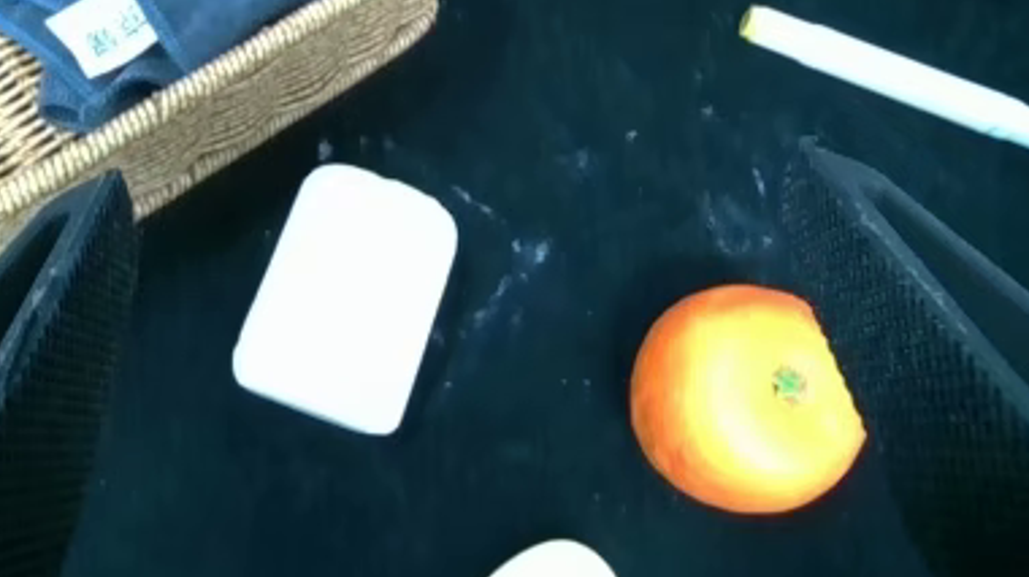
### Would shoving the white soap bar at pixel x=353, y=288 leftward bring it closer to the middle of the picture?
No

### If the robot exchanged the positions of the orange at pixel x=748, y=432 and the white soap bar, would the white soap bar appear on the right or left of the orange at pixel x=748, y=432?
Right

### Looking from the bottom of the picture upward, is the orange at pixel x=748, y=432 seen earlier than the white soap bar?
Yes

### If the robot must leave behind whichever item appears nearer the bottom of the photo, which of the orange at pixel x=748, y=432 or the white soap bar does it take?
The white soap bar

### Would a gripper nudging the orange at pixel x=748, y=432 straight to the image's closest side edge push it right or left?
Right

